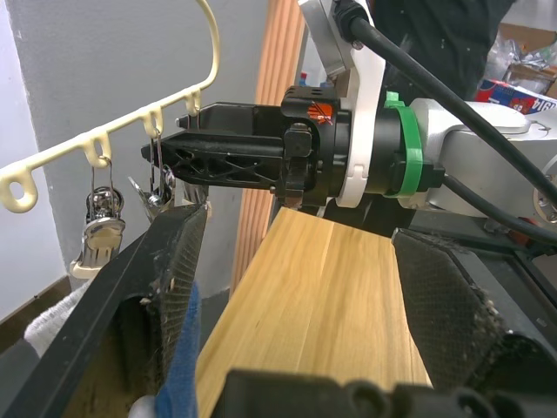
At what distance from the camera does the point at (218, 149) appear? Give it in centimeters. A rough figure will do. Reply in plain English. The point at (218, 149) has a depth from the camera of 15 centimeters.
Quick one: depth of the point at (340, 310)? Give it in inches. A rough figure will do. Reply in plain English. The depth of the point at (340, 310) is 17 inches.
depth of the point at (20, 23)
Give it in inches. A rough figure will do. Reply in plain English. The point at (20, 23) lies at roughly 27 inches from the camera.
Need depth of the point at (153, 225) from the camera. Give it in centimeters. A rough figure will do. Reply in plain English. The depth of the point at (153, 225) is 8 centimeters.
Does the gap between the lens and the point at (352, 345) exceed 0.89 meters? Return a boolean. False
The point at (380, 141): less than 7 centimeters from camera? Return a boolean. False
